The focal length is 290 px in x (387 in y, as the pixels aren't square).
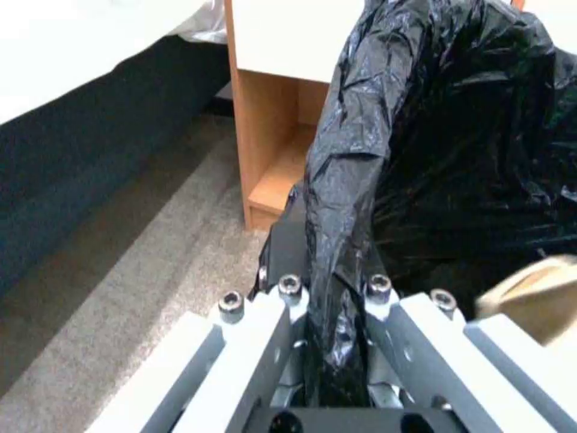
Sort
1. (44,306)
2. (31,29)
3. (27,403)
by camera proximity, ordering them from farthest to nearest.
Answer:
1. (44,306)
2. (27,403)
3. (31,29)

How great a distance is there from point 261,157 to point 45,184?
39.3cm

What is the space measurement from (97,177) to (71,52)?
17.1cm

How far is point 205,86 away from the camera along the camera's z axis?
63.6 centimetres

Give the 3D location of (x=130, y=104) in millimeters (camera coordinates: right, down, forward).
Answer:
(-247, -135, 449)

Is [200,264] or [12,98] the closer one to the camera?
[12,98]

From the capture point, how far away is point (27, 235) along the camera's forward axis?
1.134 feet

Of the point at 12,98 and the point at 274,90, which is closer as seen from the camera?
the point at 12,98

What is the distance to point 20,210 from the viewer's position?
0.332 metres

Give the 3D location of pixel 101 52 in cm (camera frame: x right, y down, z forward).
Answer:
(-20.8, -14.0, 32.0)

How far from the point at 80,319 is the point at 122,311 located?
0.076m

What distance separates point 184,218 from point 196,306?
0.211 metres

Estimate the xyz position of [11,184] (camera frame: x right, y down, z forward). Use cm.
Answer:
(-30.6, -3.0, 31.8)

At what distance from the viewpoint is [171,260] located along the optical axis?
0.621 metres

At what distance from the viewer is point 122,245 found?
0.648 meters

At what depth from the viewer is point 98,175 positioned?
16.66 inches

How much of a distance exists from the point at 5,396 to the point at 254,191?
487 mm

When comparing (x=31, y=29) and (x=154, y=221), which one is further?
(x=154, y=221)

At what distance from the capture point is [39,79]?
0.884ft

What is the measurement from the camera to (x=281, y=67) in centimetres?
49.9

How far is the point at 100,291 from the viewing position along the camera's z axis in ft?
1.875

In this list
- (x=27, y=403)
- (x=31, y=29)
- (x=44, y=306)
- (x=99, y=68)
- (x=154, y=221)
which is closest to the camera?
(x=31, y=29)

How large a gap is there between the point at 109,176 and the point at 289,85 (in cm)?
44.4
